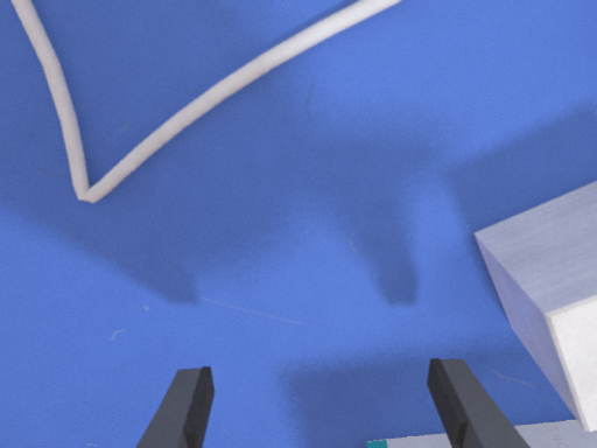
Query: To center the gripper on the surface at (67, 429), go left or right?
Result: left
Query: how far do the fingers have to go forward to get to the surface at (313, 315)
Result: 2.4 centimetres
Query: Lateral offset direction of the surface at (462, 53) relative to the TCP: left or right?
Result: right
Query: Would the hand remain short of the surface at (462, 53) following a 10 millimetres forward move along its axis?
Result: yep
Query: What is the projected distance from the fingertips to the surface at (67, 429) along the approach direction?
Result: 2.8 centimetres
